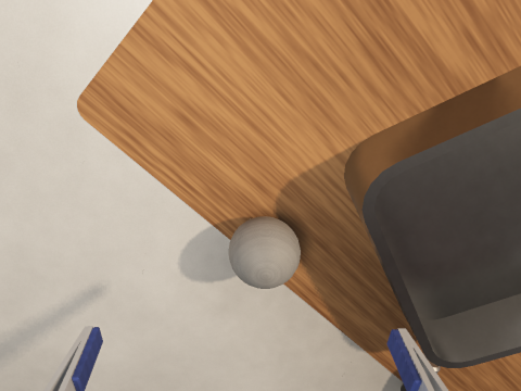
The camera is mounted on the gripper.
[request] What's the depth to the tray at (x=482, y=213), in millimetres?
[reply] 218 millimetres
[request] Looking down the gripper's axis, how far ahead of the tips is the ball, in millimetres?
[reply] 81 millimetres
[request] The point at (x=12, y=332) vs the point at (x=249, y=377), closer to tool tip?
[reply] The point at (x=249, y=377)
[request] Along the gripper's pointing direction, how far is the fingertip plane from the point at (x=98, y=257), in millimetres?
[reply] 121 millimetres
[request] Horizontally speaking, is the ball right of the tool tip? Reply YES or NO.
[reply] YES
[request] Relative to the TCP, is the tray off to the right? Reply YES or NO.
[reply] YES
